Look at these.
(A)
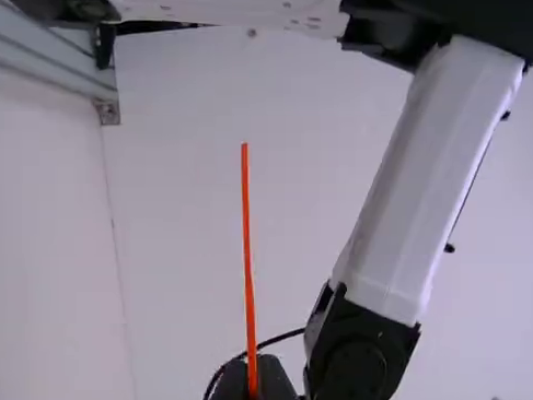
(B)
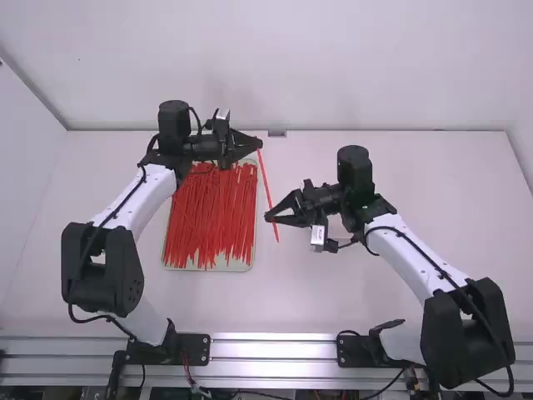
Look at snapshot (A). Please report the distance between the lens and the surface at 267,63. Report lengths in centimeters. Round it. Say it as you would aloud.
seventy-eight centimetres
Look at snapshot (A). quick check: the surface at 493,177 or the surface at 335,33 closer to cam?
the surface at 335,33
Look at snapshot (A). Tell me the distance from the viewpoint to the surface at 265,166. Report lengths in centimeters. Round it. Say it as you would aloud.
eighty centimetres
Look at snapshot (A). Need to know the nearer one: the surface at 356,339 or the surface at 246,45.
the surface at 356,339
